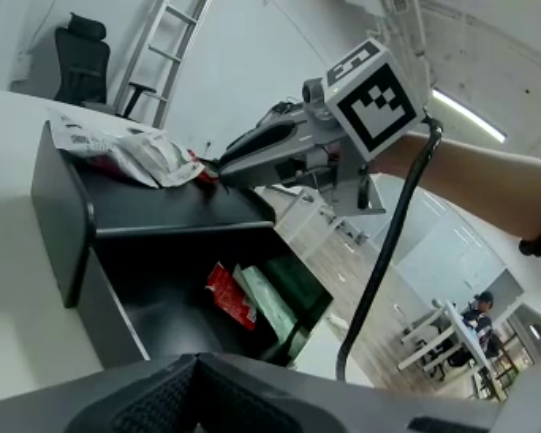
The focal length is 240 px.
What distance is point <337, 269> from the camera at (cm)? 346.9 cm
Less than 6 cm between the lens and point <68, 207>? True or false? false
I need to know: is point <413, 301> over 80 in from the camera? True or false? true
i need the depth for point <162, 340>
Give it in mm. 153 mm
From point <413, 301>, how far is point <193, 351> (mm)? 5785 mm
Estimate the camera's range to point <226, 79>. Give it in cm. 251.0 cm
